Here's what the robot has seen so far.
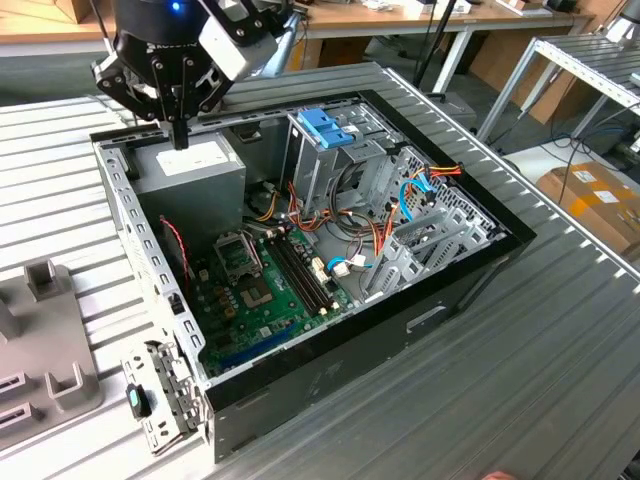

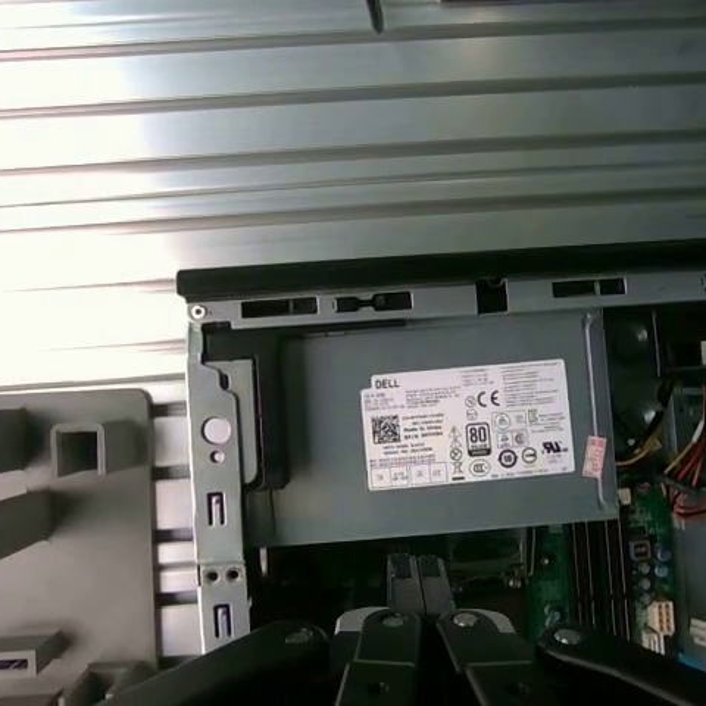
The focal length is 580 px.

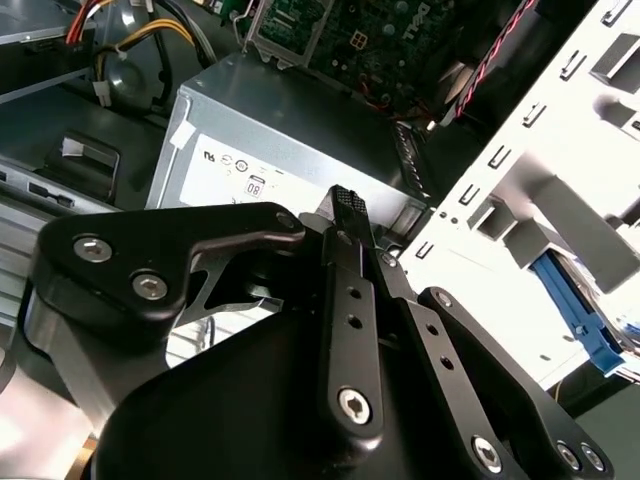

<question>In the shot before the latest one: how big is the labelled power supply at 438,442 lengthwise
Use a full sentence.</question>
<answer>The physical length of the labelled power supply at 438,442 comes to roughly 136 millimetres.</answer>
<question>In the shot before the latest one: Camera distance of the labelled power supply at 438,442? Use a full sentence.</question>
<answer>The camera sees the labelled power supply at 438,442 at a depth of 216 millimetres.</answer>
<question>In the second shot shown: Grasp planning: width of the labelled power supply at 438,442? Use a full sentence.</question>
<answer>The true width of the labelled power supply at 438,442 is 88 millimetres.</answer>
